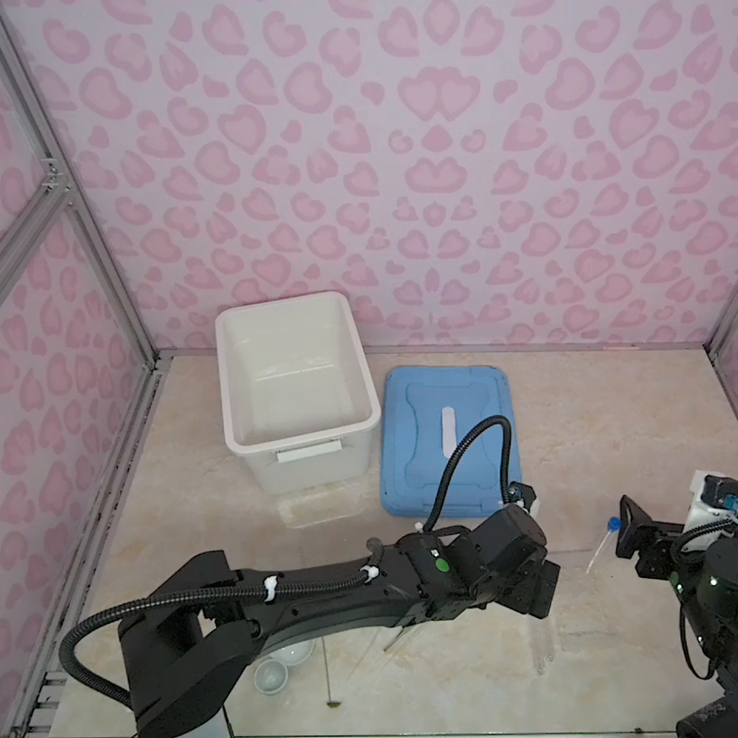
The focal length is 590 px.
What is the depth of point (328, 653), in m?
0.851
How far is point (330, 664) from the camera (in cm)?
84.2
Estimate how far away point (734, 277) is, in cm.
113.8
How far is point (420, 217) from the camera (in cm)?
104.3
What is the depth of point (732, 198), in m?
1.014
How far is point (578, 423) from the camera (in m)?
1.117
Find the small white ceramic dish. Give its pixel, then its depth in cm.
(271, 676), 82.2 cm
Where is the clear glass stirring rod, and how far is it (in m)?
(372, 639), 0.863 m
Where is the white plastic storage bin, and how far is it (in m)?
(297, 397), 1.154 m
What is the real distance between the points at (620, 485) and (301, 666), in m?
0.605
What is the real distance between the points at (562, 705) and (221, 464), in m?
0.670
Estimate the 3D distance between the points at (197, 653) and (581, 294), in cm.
97.9
